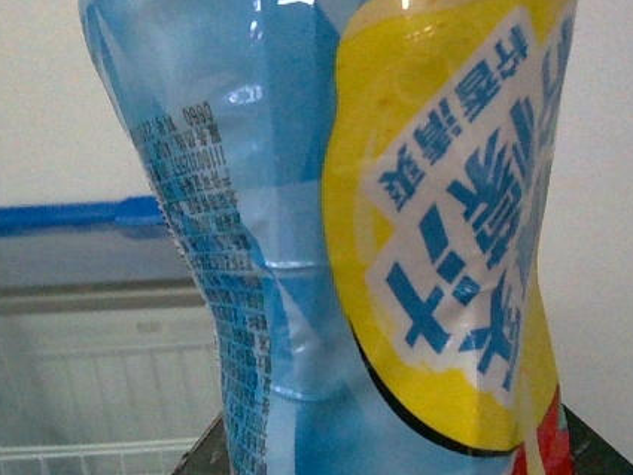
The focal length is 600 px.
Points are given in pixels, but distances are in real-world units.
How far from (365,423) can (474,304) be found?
17 millimetres

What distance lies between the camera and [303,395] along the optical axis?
0.061m

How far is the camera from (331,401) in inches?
2.40

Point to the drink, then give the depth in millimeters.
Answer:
(356, 265), 61 millimeters

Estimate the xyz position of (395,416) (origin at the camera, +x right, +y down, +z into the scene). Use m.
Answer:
(0.008, 0.019, 0.061)

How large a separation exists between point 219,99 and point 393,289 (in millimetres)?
26

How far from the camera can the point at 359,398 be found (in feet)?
0.201

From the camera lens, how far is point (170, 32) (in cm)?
6.1

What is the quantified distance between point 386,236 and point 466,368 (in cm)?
1.6

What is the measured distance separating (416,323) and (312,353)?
11mm

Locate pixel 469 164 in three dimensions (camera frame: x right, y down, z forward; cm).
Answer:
(1.6, -0.7, 6.1)

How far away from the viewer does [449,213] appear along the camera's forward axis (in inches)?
2.39

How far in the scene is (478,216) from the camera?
61 millimetres

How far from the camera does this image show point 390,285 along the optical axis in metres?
0.061

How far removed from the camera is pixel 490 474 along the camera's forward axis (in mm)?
61
